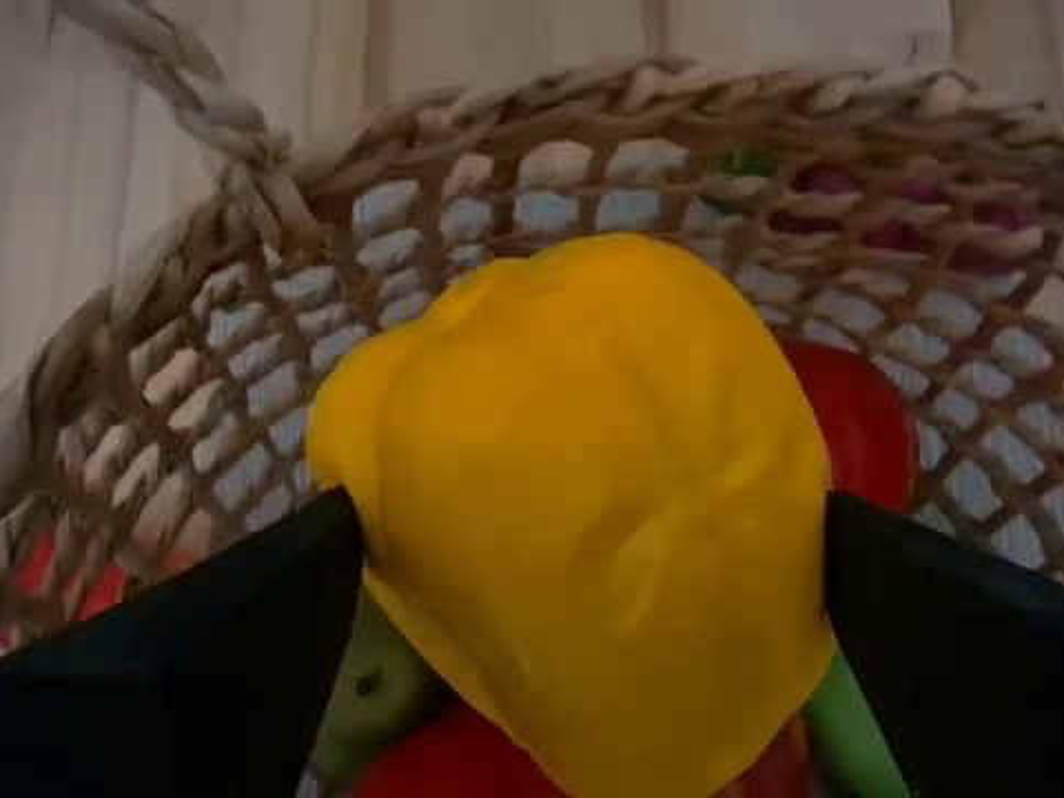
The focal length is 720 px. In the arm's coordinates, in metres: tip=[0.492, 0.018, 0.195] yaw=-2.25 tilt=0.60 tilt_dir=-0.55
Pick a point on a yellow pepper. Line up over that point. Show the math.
Yellow pepper: pixel (586, 479)
Where the gripper would land: (601, 529)
Gap right in the image ~ -0.002 m
Gap up in the image ~ 0.004 m
Image right, in the arm's axes = (cos(yaw), sin(yaw)) = (cos(-2.25), sin(-2.25)) = (-0.628, -0.778)
Image up, in the arm's axes = (-sin(yaw), cos(yaw)) = (0.778, -0.628)
Move = gap right * image right + gap up * image up = -0.002 * (-0.628, -0.778) + 0.004 * (0.778, -0.628) = (0.004, -0.001) m
Goal = tip + move = (0.492, 0.018) + (0.004, -0.001) = (0.496, 0.017) m
Distance to move = sqrt(0.004**2 + (-0.001)**2) = 0.004 m
Lined up before the move (within 0.02 m)? 0.004 < 0.02, so yes
